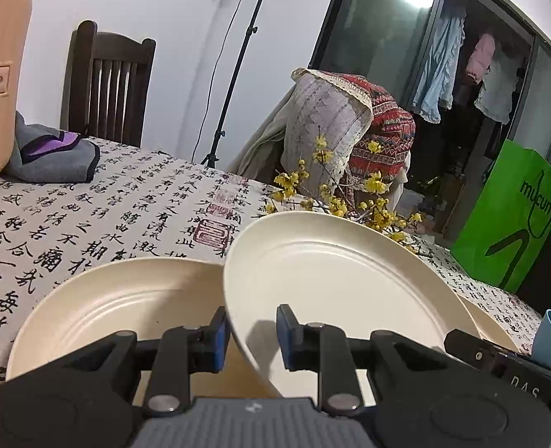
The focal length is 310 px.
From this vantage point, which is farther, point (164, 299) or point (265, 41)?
point (265, 41)

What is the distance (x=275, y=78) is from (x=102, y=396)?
6.039 ft

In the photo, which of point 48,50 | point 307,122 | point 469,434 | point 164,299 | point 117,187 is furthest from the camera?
point 307,122

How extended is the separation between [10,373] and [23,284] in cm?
10.7

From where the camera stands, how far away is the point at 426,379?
64mm

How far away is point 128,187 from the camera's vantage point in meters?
0.37

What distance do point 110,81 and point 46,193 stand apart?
58.5 cm

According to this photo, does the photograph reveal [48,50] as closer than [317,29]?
Yes

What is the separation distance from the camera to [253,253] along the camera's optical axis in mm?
204

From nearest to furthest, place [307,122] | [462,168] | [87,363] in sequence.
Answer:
[87,363]
[307,122]
[462,168]

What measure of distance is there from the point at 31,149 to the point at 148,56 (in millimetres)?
729

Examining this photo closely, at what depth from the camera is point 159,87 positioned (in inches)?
46.99

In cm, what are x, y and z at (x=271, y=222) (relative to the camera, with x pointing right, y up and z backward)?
(-0.3, 0.1, -22.3)

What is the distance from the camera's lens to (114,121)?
80.7cm

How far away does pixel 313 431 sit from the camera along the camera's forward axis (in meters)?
0.05

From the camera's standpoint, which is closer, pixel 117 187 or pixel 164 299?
pixel 164 299

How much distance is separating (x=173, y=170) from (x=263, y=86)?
1397 mm

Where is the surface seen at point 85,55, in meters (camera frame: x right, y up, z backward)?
(-0.418, 0.388, -0.521)

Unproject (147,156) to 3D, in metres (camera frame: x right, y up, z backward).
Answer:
(-0.221, 0.118, -0.495)

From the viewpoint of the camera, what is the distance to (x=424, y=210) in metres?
3.73

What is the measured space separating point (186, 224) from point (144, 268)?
5.30 inches

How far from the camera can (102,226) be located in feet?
0.91

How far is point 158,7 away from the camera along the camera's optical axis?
2.743 ft
